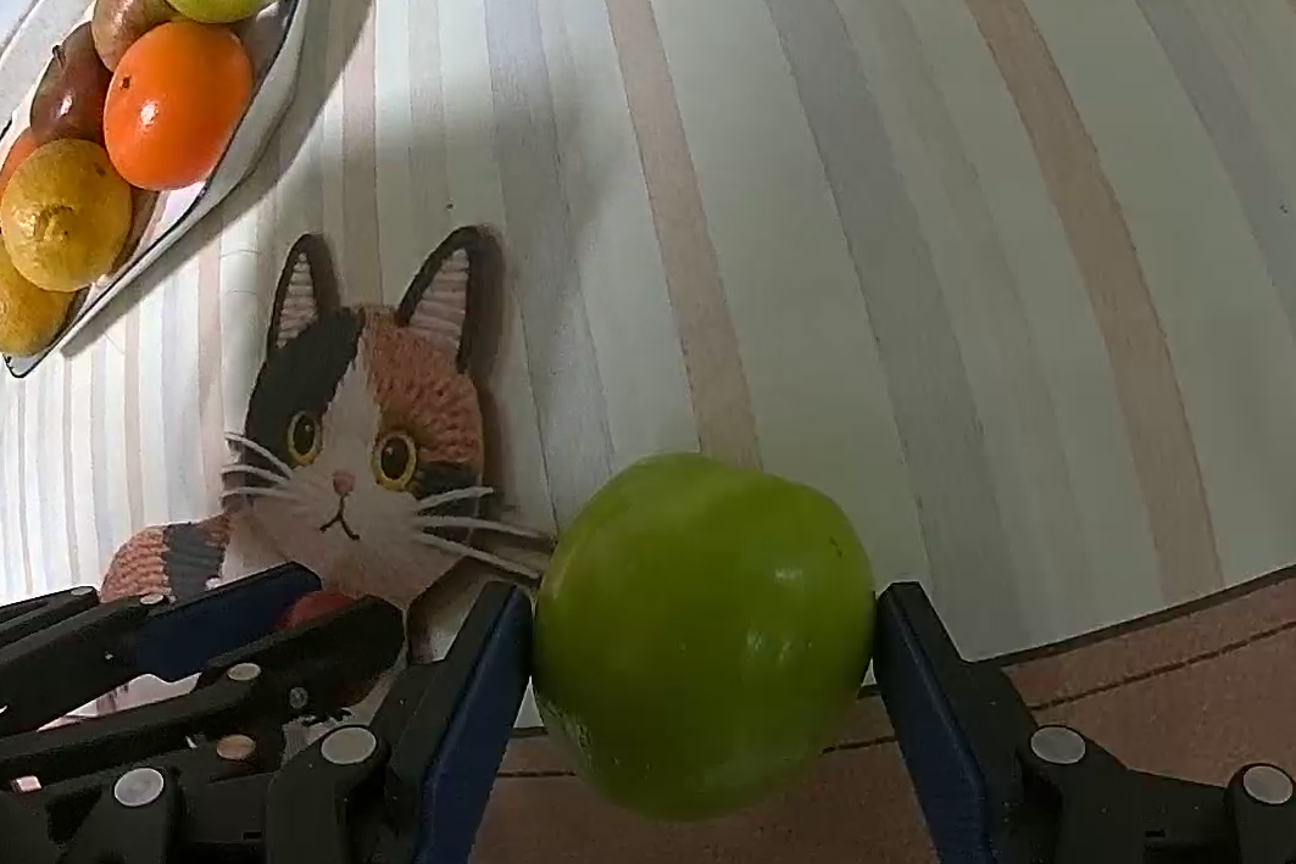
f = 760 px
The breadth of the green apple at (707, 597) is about 50 mm.
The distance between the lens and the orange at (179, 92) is 185 mm.
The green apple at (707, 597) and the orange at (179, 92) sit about 228 mm from each other.
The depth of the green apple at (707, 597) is 99 mm.
